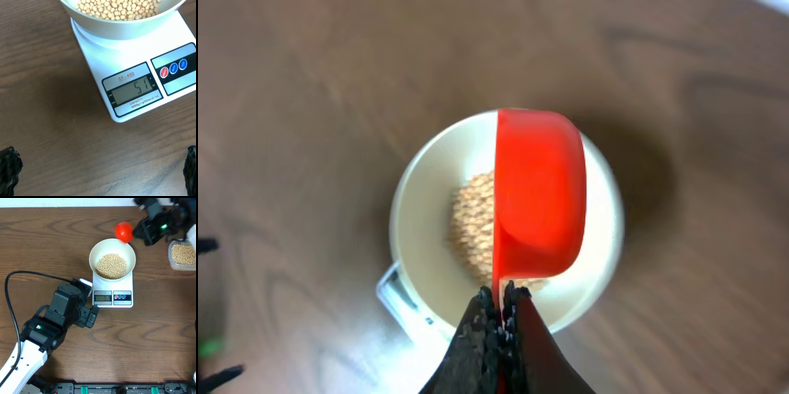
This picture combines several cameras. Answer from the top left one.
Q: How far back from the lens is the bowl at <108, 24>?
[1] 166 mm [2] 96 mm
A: 1
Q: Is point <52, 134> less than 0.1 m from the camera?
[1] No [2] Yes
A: 1
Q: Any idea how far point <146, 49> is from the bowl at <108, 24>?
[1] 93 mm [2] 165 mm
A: 1
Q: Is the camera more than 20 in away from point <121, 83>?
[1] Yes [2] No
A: 2
